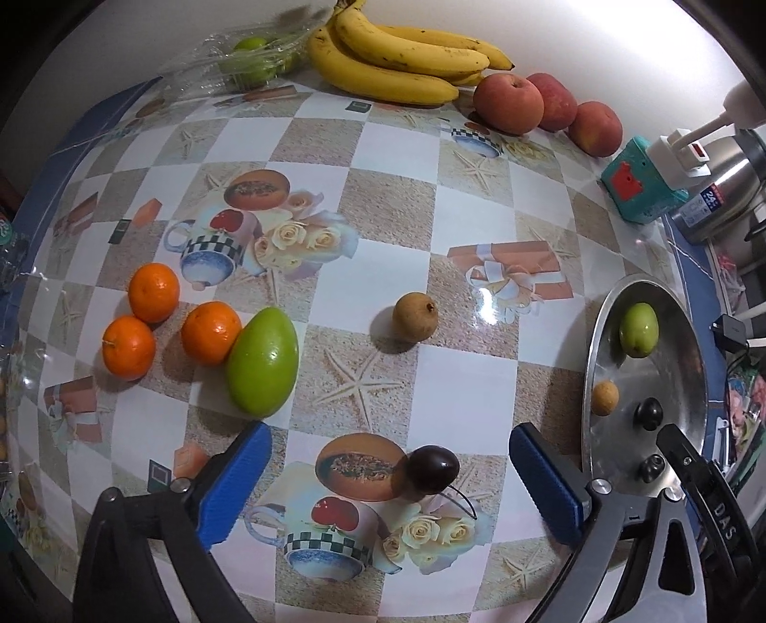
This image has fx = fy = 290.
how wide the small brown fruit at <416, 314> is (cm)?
2.4cm

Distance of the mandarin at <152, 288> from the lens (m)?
0.129m

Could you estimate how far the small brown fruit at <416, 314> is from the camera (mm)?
150mm

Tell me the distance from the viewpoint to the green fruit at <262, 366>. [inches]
4.9in

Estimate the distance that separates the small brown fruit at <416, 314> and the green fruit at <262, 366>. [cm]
8.0cm

